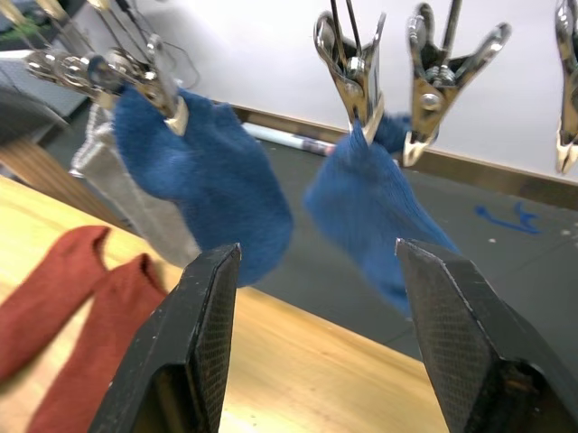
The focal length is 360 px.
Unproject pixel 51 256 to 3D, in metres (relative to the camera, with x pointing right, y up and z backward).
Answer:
(-0.290, -0.051, -0.425)

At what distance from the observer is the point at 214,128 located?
0.239 meters

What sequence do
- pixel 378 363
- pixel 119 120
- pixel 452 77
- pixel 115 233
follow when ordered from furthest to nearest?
pixel 115 233 > pixel 378 363 > pixel 119 120 > pixel 452 77

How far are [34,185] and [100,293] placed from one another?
10.08 inches

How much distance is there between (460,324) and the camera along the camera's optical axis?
6.8cm

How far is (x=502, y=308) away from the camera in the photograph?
6.4 cm

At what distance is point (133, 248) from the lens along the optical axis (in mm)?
410

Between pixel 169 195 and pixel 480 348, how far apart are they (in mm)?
205

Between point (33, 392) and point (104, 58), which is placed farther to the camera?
point (33, 392)

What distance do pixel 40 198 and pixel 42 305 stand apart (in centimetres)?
20.4

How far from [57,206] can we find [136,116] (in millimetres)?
375

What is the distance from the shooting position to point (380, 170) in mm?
214

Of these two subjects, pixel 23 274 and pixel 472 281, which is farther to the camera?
pixel 23 274

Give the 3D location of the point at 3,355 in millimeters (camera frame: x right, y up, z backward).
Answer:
(-299, -148, -365)

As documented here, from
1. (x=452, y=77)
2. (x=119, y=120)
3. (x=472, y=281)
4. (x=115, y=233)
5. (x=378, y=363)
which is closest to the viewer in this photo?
(x=472, y=281)

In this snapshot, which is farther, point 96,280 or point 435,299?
point 96,280

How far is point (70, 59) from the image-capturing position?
196 mm

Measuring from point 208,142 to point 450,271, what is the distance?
0.647 feet

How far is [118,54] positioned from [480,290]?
7.83 inches

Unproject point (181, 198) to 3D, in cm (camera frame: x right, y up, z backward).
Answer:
(-7.2, 1.1, -23.4)

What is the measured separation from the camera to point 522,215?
963mm

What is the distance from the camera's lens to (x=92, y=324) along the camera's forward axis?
1.196 feet

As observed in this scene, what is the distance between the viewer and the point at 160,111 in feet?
0.693
